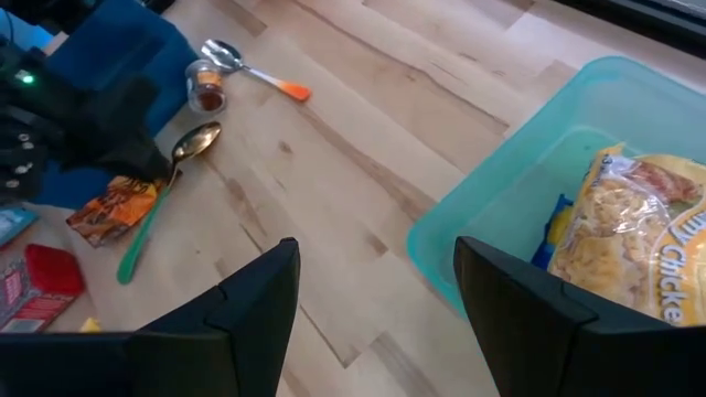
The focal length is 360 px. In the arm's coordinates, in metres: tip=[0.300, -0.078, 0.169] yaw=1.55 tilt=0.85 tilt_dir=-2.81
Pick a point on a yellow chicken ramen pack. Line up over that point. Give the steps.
Yellow chicken ramen pack: pixel (634, 236)
Going straight down, the gripper lands at: (456, 317)
Offset right in the image: about 0.100 m
Offset up in the image: about 0.028 m
Image right, in the arm's axes = (cos(yaw), sin(yaw)) = (cos(1.55), sin(1.55)) = (0.021, 1.000)
Image up, in the arm's axes = (-sin(yaw), cos(yaw)) = (-1.000, 0.021)
Move = offset right * image right + offset up * image up = 0.100 * (0.021, 1.000) + 0.028 * (-1.000, 0.021) = (-0.026, 0.101) m
Goal = tip + move = (0.300, -0.078) + (-0.026, 0.101) = (0.274, 0.023) m
Length of the move = sqrt((-0.026)^2 + 0.101^2) = 0.104 m
Lined up before moving (within 0.02 m)? 0.104 >= 0.02, so no
